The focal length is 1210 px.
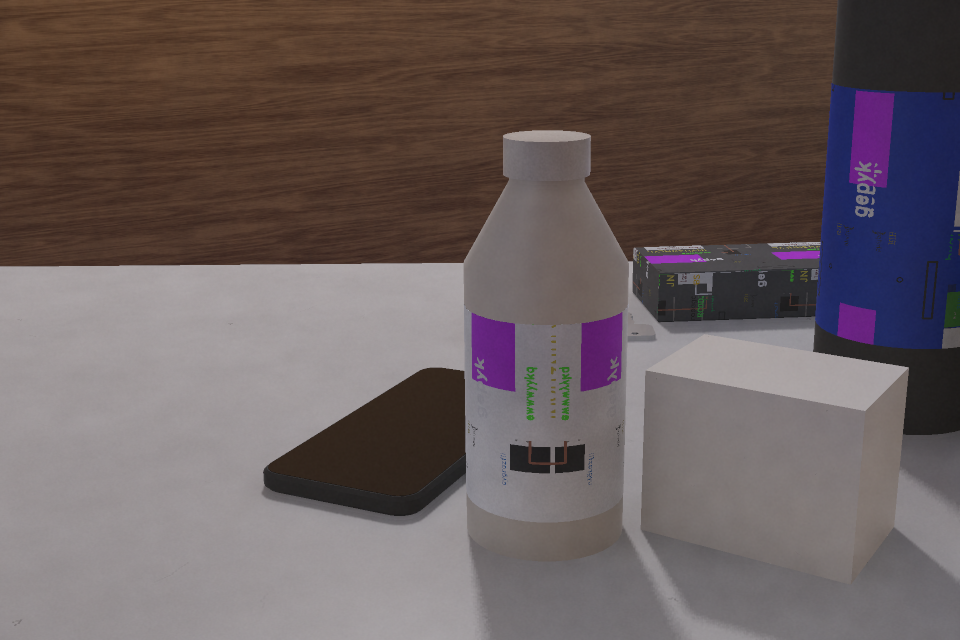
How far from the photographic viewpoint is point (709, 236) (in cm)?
348.7

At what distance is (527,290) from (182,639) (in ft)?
0.511

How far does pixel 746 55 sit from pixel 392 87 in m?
1.092

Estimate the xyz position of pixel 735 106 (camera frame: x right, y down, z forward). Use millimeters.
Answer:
(720, -602, 3419)

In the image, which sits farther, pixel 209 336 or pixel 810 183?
pixel 810 183

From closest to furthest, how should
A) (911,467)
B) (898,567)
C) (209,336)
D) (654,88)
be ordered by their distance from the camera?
1. (898,567)
2. (911,467)
3. (209,336)
4. (654,88)

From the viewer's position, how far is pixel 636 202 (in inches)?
131.15

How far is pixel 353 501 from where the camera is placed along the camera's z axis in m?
0.468

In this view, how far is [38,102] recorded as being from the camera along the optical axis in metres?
2.520

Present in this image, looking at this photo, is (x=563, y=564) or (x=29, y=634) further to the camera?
(x=563, y=564)

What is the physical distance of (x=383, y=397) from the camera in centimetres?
56.7

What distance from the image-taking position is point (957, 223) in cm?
51.2

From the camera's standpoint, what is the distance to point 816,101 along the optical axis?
3.562 metres

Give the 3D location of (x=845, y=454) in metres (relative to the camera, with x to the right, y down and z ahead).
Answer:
(0.120, 0.044, 0.398)

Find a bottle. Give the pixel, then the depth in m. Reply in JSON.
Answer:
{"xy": [545, 360], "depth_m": 0.406}

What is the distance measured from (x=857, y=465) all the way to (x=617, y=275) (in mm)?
100

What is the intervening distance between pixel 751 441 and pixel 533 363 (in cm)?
8.1

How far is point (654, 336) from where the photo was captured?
2.227ft

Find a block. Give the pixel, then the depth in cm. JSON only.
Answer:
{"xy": [773, 453], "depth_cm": 41.2}
